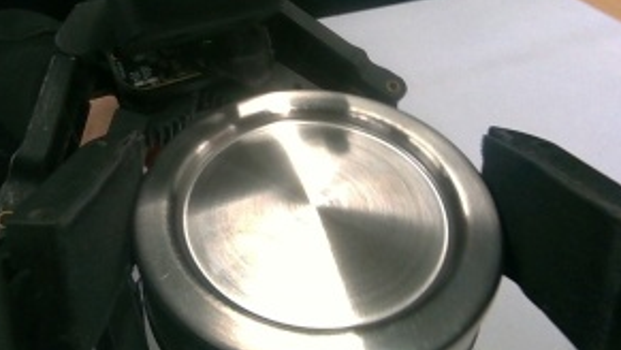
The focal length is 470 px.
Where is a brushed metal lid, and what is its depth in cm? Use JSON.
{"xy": [319, 231], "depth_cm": 8.1}
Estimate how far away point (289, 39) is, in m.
0.16
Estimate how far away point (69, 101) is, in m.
0.14
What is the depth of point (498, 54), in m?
0.43
